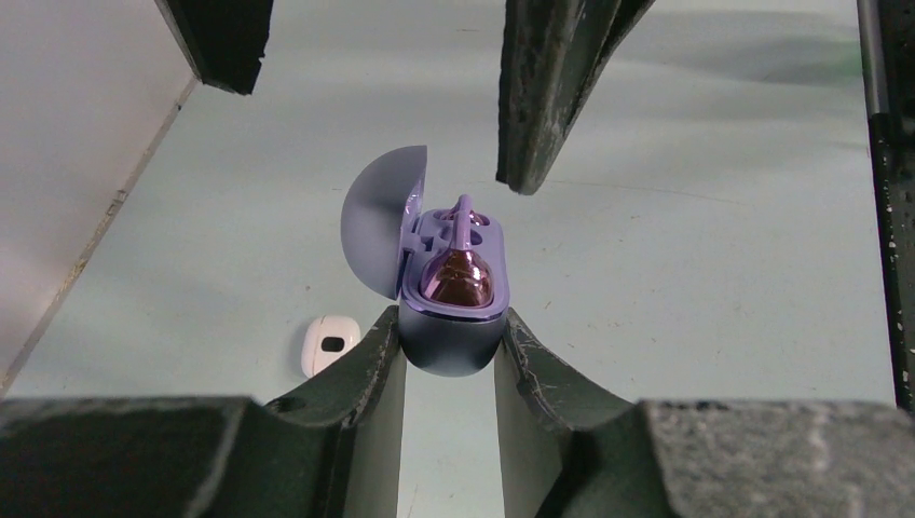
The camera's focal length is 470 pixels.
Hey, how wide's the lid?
Approx. 0.018 m

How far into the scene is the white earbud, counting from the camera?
Approx. 0.372 m

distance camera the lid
Approx. 0.113 m

